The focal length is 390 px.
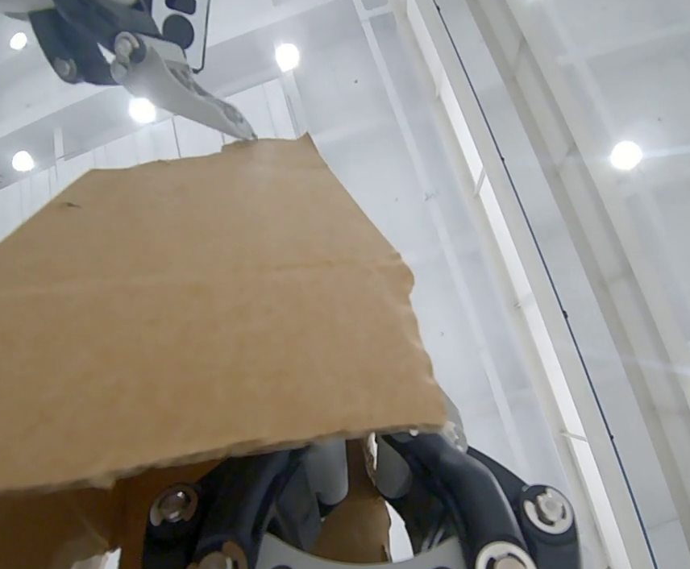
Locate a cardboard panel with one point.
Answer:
[357,478]

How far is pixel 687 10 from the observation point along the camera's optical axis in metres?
3.708

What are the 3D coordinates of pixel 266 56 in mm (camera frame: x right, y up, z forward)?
(-1264, 3662, 6474)

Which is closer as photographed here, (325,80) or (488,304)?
(488,304)

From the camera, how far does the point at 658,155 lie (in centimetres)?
407.7

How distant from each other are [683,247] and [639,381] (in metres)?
1.565

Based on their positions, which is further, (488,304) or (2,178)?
(2,178)

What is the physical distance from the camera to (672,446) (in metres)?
3.939

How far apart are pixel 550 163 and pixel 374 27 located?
3.359 meters

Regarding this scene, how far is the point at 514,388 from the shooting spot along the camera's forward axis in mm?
4751

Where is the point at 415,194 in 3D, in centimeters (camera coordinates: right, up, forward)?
(100.7, 127.2, 558.2)

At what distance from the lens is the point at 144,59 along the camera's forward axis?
143mm

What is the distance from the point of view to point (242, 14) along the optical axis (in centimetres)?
628.8

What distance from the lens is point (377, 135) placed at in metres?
5.853

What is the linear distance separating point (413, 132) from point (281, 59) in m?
2.647

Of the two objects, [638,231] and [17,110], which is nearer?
[638,231]

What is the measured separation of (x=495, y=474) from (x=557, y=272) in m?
4.869

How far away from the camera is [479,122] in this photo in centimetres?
441.2
